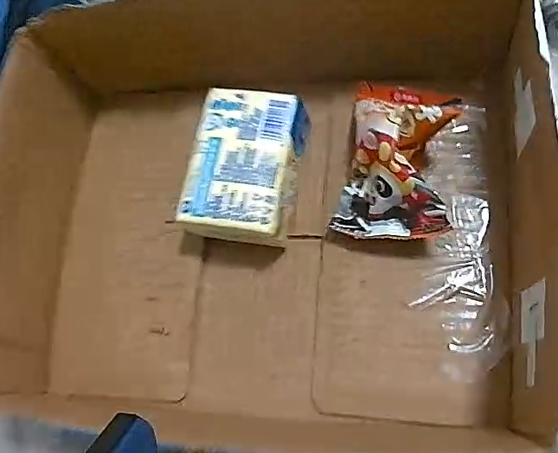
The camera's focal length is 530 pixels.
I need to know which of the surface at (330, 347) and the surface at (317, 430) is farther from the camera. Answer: The surface at (330, 347)
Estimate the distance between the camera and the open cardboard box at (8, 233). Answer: 13.0 inches
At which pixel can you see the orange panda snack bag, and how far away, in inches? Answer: (394, 164), 11.4 inches
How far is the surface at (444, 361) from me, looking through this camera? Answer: 11.6 inches
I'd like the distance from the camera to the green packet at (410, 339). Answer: Not in this picture
